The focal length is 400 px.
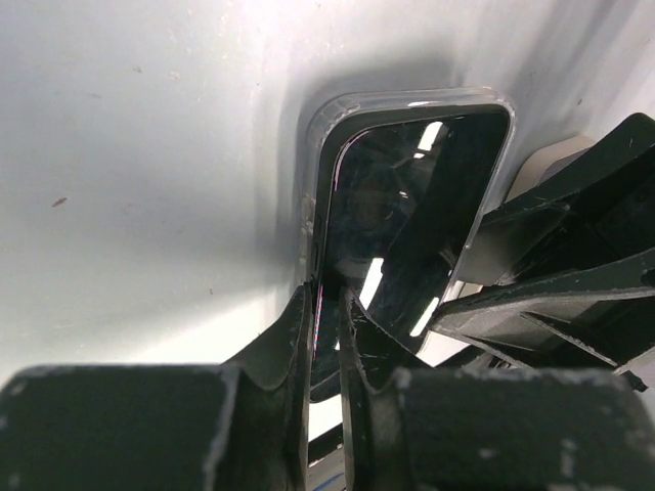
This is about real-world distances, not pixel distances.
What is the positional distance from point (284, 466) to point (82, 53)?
8.3cm

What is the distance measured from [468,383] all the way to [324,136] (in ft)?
0.303

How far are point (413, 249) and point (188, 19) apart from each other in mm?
108

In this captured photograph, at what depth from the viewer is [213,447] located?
33 millimetres

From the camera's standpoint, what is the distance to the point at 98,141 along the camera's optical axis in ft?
0.279

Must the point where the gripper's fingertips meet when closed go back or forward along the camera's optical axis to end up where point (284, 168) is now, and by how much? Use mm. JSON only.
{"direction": "back", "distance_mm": 27}

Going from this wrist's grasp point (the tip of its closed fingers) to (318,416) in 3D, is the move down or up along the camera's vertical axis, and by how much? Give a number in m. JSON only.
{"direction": "down", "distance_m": 0.095}

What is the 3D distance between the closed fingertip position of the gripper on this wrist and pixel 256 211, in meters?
0.044

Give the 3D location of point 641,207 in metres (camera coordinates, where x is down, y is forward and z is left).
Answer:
(-0.019, 0.176, -0.138)

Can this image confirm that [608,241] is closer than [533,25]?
No

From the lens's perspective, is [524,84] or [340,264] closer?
[340,264]

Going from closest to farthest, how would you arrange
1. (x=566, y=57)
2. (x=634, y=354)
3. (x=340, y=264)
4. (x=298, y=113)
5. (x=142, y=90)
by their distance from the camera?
1. (x=142, y=90)
2. (x=298, y=113)
3. (x=340, y=264)
4. (x=634, y=354)
5. (x=566, y=57)

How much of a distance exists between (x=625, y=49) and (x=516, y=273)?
150mm

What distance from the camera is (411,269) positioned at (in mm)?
163

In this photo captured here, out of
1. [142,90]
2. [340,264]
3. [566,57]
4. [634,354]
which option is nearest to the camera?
[142,90]

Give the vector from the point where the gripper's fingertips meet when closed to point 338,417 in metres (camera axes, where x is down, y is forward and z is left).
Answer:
(0.107, 0.144, -0.007)

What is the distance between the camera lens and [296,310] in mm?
116

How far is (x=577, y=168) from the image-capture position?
0.604 feet

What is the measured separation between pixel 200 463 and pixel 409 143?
0.366 ft

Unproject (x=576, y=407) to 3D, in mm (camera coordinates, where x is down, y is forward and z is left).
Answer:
(13, 32, -20)

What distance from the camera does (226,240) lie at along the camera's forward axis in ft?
0.409

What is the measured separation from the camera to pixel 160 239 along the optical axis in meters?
0.109

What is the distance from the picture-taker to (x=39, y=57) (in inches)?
2.80

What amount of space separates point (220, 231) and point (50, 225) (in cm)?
4.4

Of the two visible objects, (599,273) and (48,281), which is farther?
(599,273)

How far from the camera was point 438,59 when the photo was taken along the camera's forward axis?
137mm

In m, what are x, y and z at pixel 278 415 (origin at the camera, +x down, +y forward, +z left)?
(0.021, 0.049, 0.006)
